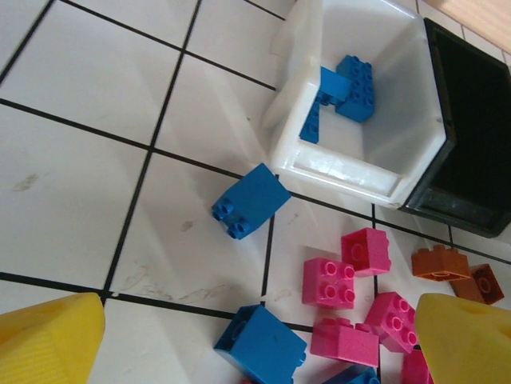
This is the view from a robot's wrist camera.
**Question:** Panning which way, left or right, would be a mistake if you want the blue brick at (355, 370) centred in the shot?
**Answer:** left

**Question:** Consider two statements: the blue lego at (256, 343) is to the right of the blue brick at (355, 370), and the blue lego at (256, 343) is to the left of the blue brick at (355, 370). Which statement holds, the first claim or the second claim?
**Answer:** the second claim

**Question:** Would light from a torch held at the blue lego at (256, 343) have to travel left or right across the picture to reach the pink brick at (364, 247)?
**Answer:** right

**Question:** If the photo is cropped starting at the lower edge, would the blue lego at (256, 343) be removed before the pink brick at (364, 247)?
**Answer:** yes

